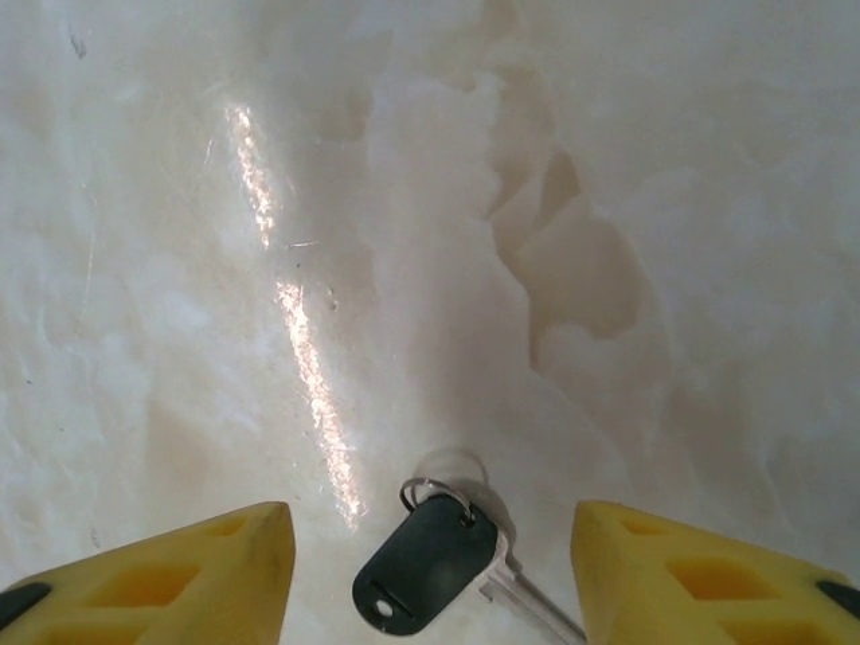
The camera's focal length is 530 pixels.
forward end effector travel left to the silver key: 2 centimeters
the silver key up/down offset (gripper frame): Down by 4 centimeters
